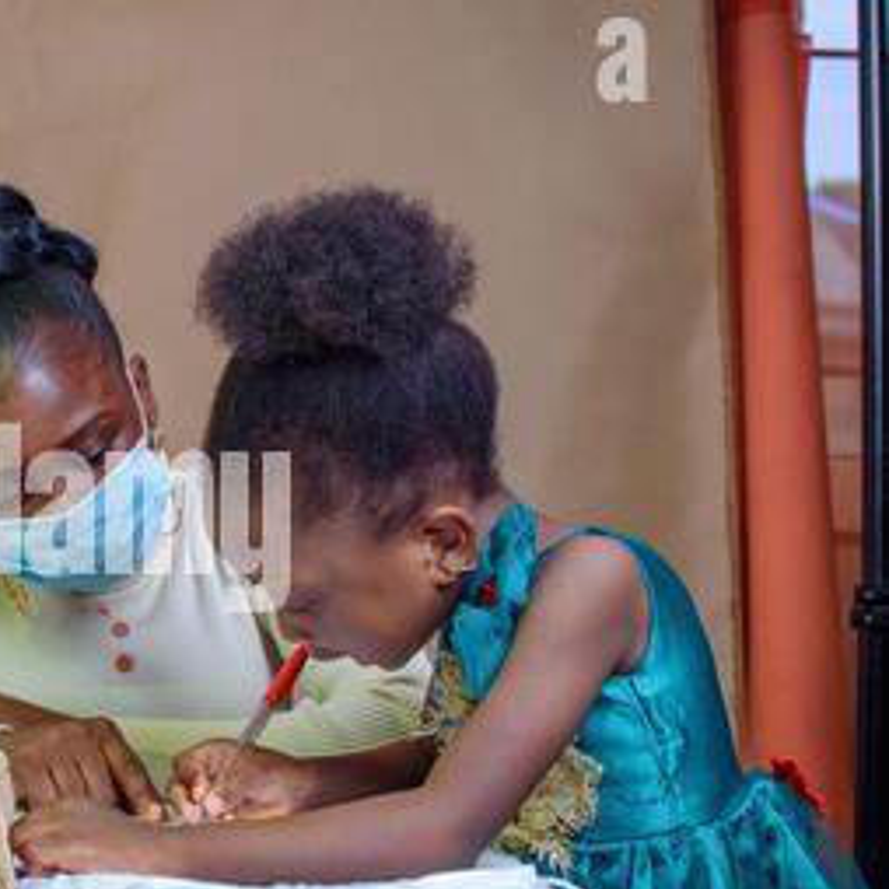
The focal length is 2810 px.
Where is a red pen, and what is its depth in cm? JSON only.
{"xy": [253, 726], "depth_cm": 170.1}
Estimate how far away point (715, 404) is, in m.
2.35
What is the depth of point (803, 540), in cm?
227.4
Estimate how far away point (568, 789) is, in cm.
166.3
